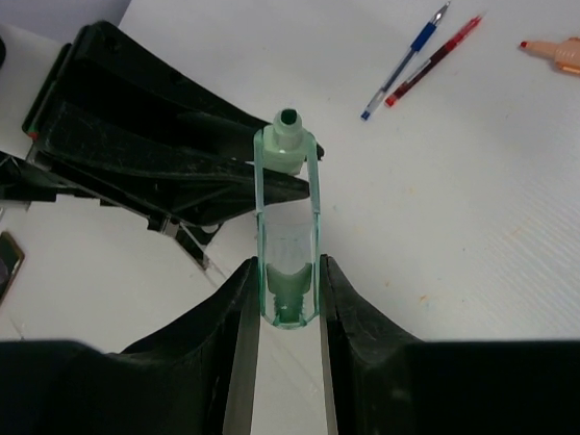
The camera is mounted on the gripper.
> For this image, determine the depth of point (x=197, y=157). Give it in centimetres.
19.6 cm
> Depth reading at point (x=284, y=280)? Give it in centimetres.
15.2 cm
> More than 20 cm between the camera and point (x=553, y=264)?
yes
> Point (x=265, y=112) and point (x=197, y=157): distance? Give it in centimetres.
31.7 cm
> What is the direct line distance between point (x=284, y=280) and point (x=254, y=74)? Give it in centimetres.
40.6 cm
